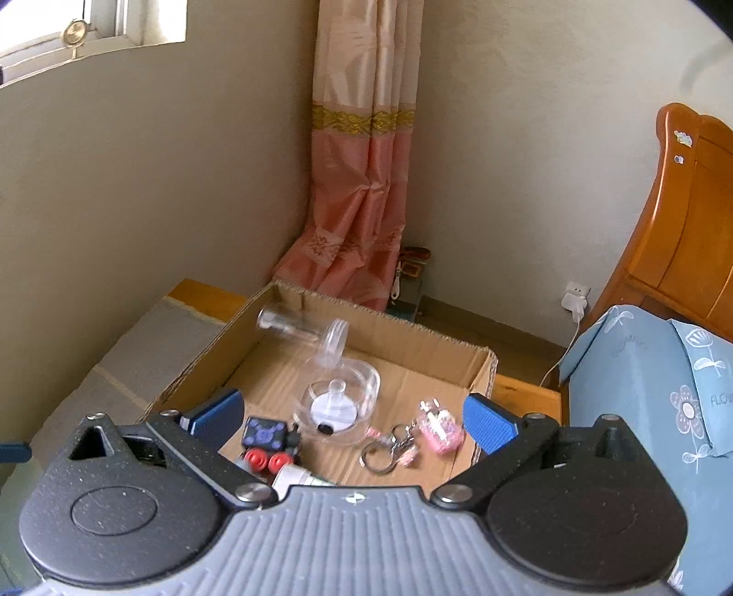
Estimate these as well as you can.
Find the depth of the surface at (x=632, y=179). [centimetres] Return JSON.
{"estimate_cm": 68.8}

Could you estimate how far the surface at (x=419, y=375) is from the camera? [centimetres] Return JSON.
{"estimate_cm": 36.8}

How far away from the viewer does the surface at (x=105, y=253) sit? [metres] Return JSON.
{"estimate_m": 0.366}

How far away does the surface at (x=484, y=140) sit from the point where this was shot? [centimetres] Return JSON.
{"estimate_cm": 83.6}

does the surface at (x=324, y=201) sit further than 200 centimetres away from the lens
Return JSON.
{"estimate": false}

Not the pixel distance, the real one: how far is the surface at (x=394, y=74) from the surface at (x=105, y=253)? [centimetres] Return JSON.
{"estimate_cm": 61.2}

